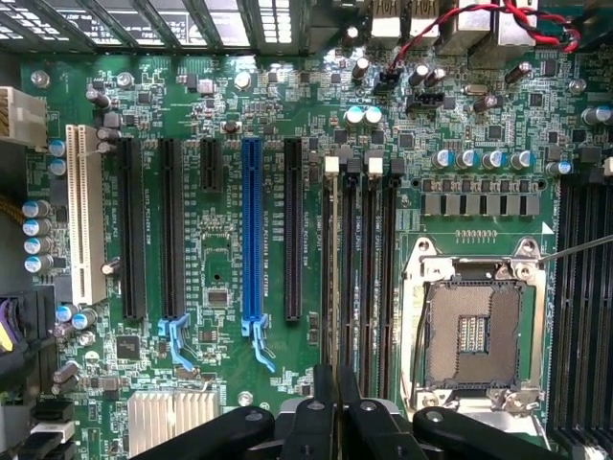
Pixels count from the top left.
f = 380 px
Operator: what depth is the open processor socket near 476,335 at
[metres] Roughly is fine.
Robot: about 0.20 meters
Operator: what depth is the spot at pixel 503,356 at
[metres] Roughly is fine.
Robot: about 0.20 meters
Operator: what depth is the spot at pixel 51,403 at
[metres] Roughly is fine.
Robot: about 0.20 meters
Operator: what depth is the spot at pixel 116,88 at
[metres] Roughly is fine.
Robot: about 0.19 meters
Operator: what depth is the spot at pixel 501,138 at
[metres] Roughly is fine.
Robot: about 0.20 meters
Operator: what depth is the spot at pixel 578,154 at
[metres] Roughly is fine.
Robot: about 0.19 meters
Operator: camera to the spot at pixel 306,164 distance pls
[metres] Roughly is fine.
Robot: about 0.19 meters
